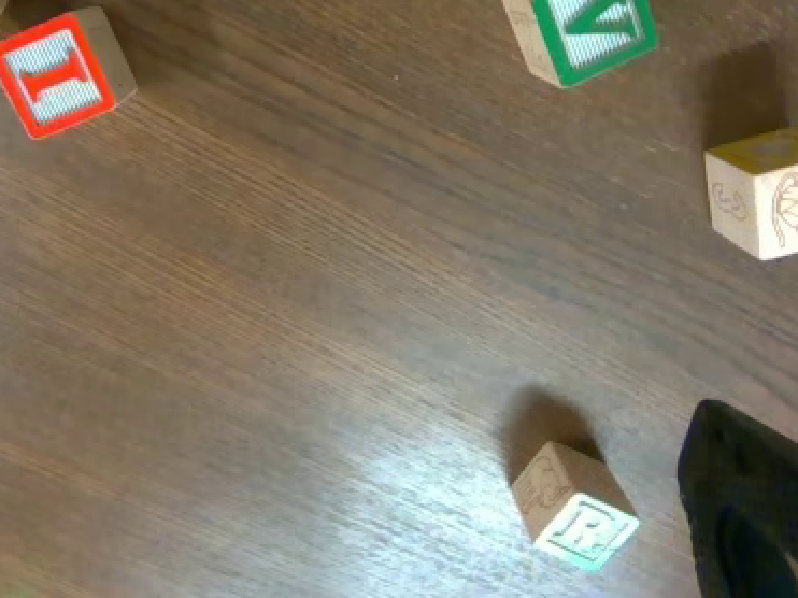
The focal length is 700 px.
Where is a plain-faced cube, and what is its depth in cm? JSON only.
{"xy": [568, 497], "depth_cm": 25.6}
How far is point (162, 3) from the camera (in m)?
0.227
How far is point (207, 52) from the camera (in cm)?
23.2
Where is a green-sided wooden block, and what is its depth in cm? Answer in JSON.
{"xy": [579, 9], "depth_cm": 19.8}
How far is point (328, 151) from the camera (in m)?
0.243
